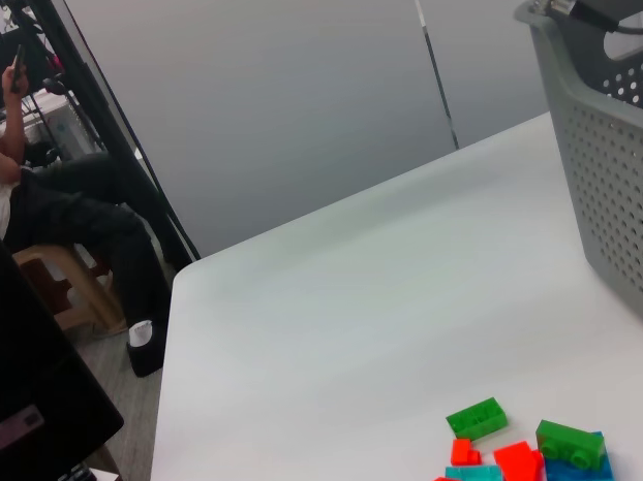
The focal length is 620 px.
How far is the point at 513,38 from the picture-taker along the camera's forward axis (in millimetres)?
764

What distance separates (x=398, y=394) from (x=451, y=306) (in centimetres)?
9.2

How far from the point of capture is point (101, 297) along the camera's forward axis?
7.180 feet

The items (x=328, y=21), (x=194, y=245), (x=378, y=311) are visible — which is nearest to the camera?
(x=378, y=311)

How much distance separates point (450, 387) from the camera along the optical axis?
0.404m

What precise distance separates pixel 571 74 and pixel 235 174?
55.1 cm

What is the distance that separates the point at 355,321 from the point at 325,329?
2.6cm

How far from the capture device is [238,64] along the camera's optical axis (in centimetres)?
76.9

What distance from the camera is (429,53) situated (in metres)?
0.769

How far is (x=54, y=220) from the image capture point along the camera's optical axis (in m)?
1.962

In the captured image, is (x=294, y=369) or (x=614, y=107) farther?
(x=294, y=369)

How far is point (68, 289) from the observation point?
8.081 feet

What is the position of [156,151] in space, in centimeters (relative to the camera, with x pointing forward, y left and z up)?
(82.1, 21.5, 11.6)

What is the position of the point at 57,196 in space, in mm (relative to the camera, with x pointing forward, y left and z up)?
(1979, 825, 137)

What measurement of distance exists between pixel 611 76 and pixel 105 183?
191.8cm

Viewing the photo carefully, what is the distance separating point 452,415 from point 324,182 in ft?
1.669

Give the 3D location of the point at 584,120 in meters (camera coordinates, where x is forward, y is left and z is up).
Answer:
(0.355, -0.148, 0.068)

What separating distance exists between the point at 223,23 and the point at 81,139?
308.0 cm

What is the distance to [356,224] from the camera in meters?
0.650

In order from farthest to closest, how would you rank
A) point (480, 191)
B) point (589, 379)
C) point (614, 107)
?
point (480, 191)
point (589, 379)
point (614, 107)

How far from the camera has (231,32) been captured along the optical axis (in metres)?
0.752

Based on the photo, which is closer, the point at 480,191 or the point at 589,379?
the point at 589,379

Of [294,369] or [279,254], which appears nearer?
[294,369]
